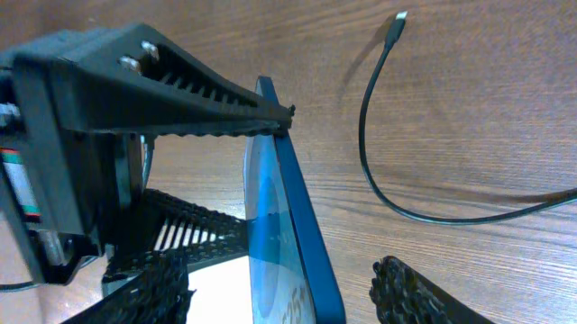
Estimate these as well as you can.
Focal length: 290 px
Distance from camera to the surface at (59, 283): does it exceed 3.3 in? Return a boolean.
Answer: True
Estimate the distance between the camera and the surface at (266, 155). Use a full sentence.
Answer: The camera is separated from the surface at (266, 155) by 5.3 in.
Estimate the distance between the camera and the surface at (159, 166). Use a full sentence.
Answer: Along the camera's viewing axis, the surface at (159, 166) is 15.8 in out.
